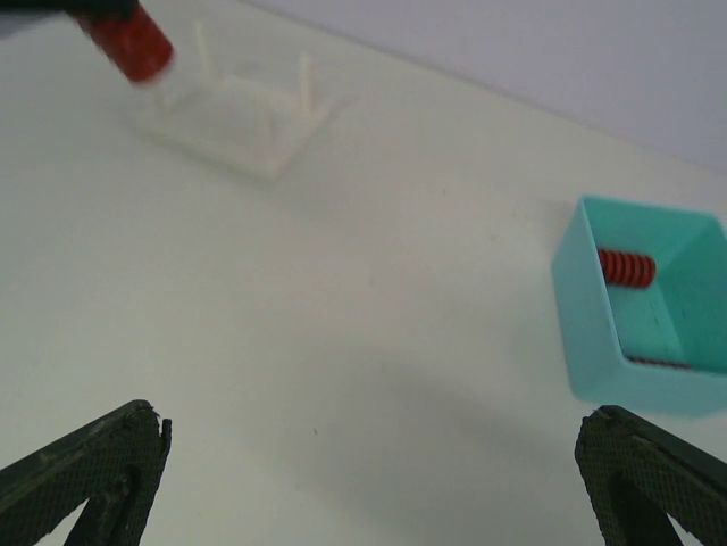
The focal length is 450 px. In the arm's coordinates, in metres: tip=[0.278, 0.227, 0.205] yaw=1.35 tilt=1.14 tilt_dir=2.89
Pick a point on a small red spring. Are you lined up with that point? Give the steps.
Small red spring: pixel (627, 269)
Going straight down, the gripper lands: below the picture
Error right in the picture ≈ 0.225 m
Error up in the picture ≈ 0.195 m
Picture right, in the arm's axes = (cos(yaw), sin(yaw)) = (cos(1.35), sin(1.35)) = (0.219, 0.976)
Picture up, in the arm's axes = (-sin(yaw), cos(yaw)) = (-0.976, 0.219)
Move = error right × picture right + error up × picture up = 0.225 × (0.219, 0.976) + 0.195 × (-0.976, 0.219) = (-0.141, 0.262) m
Target = tip + move = (0.278, 0.227) + (-0.141, 0.262) = (0.137, 0.489) m
Length of the move = √((-0.141)² + 0.262²) = 0.298 m
Lined up (within 0.02 m)? 0.298 ≥ 0.02, so no
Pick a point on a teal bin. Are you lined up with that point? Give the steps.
Teal bin: pixel (588, 331)
Going straight down, the gripper lands: below the picture
Error right in the picture ≈ 0.163 m
Error up in the picture ≈ 0.125 m
Picture right, in the arm's axes = (cos(yaw), sin(yaw)) = (cos(1.35), sin(1.35)) = (0.219, 0.976)
Picture up, in the arm's axes = (-sin(yaw), cos(yaw)) = (-0.976, 0.219)
Move = error right × picture right + error up × picture up = 0.163 × (0.219, 0.976) + 0.125 × (-0.976, 0.219) = (-0.086, 0.186) m
Target = tip + move = (0.278, 0.227) + (-0.086, 0.186) = (0.192, 0.413) m
Length of the move = √((-0.086)² + 0.186²) = 0.205 m
Lined up (within 0.02 m)? 0.205 ≥ 0.02, so no
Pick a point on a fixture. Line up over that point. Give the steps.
Fixture: pixel (241, 114)
Going straight down, the gripper lands: below the picture
Error right in the picture ≈ -0.120 m
Error up in the picture ≈ 0.387 m
Picture right, in the arm's axes = (cos(yaw), sin(yaw)) = (cos(1.35), sin(1.35)) = (0.219, 0.976)
Picture up, in the arm's axes = (-sin(yaw), cos(yaw)) = (-0.976, 0.219)
Move = error right × picture right + error up × picture up = -0.120 × (0.219, 0.976) + 0.387 × (-0.976, 0.219) = (-0.404, -0.032) m
Target = tip + move = (0.278, 0.227) + (-0.404, -0.032) = (-0.126, 0.195) m
Length of the move = √((-0.404)² + (-0.032)²) = 0.405 m
Lined up before moving (within 0.02 m)? 0.405 ≥ 0.02, so no
